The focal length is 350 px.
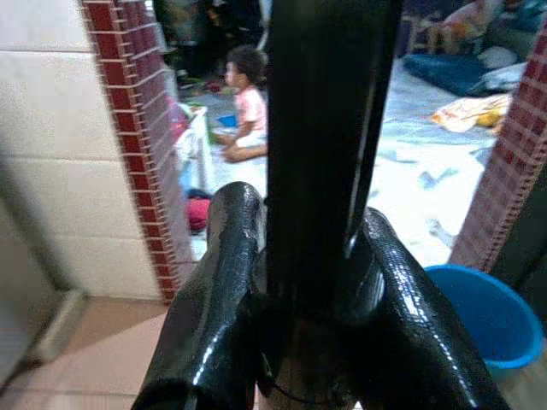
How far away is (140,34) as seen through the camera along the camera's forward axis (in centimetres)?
71.5

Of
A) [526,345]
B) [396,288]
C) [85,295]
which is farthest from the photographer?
[85,295]

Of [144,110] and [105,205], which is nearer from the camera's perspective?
[144,110]

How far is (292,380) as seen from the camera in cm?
6.4

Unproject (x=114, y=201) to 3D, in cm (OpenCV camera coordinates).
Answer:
(-40.6, -0.8, 88.0)

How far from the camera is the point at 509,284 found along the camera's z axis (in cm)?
98.1

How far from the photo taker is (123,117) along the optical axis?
2.422 ft

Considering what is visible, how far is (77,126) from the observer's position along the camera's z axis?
770 millimetres

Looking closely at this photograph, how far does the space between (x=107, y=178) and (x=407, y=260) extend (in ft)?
2.926

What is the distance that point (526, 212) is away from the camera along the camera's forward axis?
2.781ft

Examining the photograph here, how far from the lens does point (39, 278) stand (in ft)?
2.978

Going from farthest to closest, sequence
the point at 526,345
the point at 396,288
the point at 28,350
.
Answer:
1. the point at 28,350
2. the point at 526,345
3. the point at 396,288

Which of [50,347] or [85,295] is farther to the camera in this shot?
[85,295]

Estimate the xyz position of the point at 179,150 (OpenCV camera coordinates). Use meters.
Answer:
(-0.306, -0.172, 1.116)

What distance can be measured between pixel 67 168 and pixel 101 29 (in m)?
0.361

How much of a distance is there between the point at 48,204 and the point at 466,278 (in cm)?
108.7

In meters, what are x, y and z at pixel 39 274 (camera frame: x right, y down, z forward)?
(-0.616, 0.184, 0.908)

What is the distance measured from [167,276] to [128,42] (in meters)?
0.629

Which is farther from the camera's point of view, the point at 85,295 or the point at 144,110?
the point at 85,295

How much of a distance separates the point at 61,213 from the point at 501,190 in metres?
1.154

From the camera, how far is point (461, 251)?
1.078 meters

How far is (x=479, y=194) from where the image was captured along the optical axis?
0.996 meters

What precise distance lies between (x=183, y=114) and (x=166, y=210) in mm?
445
